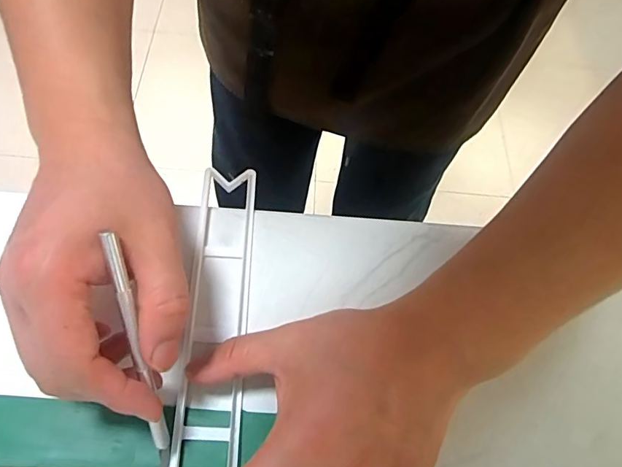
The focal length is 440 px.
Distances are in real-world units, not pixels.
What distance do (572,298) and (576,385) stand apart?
94mm

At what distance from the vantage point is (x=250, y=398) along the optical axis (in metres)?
0.241

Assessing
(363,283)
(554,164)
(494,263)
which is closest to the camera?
(494,263)

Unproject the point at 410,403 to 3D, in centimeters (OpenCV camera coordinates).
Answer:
(4.5, 7.9, 20.3)

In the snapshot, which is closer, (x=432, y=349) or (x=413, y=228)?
(x=432, y=349)

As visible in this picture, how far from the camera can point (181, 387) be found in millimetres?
237

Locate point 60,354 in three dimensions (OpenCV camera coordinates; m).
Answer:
(-0.103, 0.050, 0.169)

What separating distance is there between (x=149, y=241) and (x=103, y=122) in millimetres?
67

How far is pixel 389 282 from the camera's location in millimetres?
286

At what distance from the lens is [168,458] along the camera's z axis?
0.717ft

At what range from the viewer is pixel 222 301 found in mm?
268

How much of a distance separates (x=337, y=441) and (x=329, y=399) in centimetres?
1.8

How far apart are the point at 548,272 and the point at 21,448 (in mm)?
280

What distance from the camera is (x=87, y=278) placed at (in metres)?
0.179

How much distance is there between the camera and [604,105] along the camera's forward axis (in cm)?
25.1

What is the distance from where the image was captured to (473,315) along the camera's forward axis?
209 mm

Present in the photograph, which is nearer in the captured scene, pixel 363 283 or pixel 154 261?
pixel 154 261

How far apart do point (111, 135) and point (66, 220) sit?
0.052 metres

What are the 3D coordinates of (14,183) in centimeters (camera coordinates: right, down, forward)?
(-105.4, -17.6, 150.0)

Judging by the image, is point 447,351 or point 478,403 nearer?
point 447,351

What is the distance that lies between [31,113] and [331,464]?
230mm

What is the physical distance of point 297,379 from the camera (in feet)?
0.687

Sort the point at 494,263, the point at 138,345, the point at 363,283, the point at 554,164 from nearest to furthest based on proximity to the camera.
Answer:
the point at 138,345
the point at 494,263
the point at 554,164
the point at 363,283
